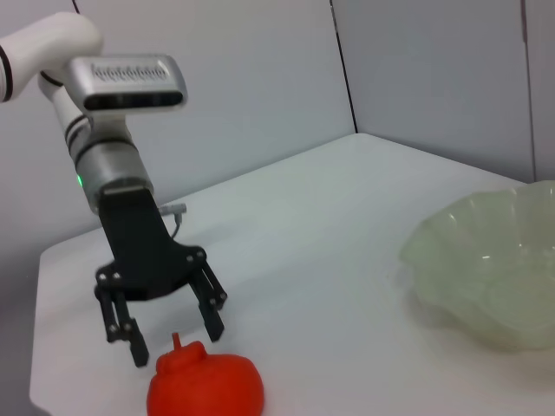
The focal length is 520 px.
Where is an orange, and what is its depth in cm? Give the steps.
Location: (205, 386)
Endpoints: (154, 374), (259, 374)
Apparent span = 259 − 154 = 105 px
Physical span ≈ 7.9 cm
Distance from the camera = focal length × physical span ÷ apparent span = 520 × 7.9 ÷ 105 = 39.1 cm
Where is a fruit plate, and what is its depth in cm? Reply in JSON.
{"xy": [486, 261], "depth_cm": 50.6}
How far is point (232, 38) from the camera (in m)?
0.863
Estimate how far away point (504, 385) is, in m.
0.381
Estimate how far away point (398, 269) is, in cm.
55.0
